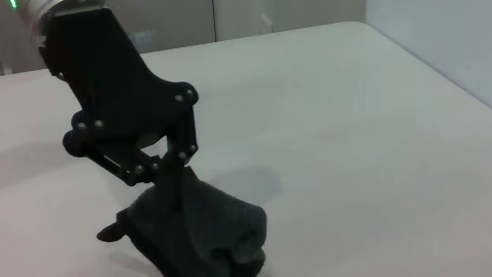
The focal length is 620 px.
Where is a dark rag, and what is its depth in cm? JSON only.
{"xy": [203, 236], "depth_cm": 38.6}
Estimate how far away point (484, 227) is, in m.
0.514
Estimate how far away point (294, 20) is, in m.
1.507
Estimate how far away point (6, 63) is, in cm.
185.7
